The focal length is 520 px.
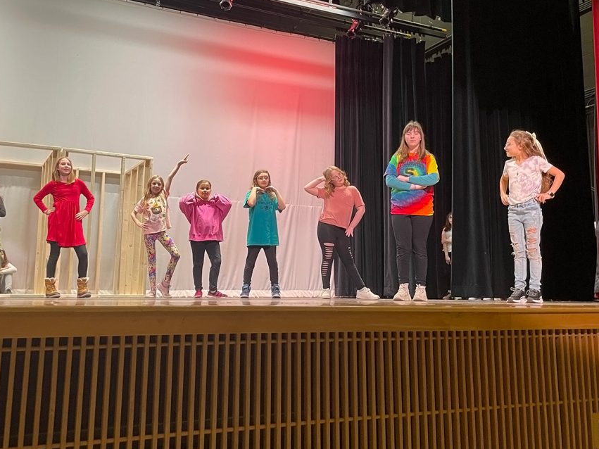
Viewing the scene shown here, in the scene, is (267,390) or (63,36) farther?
(63,36)

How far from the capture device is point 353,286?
796cm

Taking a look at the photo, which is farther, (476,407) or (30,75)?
(30,75)

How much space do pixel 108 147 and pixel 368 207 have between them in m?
3.94

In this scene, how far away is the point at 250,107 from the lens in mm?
7795

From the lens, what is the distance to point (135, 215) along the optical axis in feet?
16.8

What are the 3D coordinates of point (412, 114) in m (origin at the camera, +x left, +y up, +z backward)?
(-1.84, 1.80, -8.49)

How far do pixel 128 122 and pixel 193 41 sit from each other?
5.08ft

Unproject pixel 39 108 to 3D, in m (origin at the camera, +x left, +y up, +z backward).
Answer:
(3.27, 1.47, -6.66)

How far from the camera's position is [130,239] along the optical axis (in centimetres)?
687

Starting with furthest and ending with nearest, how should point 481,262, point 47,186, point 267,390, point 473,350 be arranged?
point 481,262, point 47,186, point 473,350, point 267,390

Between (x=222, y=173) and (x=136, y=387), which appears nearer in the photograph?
(x=136, y=387)

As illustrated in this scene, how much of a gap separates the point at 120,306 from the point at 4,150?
550 centimetres

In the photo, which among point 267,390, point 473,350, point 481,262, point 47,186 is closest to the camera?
point 267,390

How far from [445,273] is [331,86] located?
11.9ft

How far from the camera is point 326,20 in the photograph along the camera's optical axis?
797cm

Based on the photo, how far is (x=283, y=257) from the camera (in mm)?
7893

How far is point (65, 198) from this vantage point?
443 cm

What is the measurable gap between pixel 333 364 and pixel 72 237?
2961 mm

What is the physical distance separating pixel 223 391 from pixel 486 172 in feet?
18.1

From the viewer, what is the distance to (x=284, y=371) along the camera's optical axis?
7.50 ft

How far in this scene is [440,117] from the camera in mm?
9017

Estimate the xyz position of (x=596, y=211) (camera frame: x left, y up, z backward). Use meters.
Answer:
(-4.08, 0.18, -7.10)
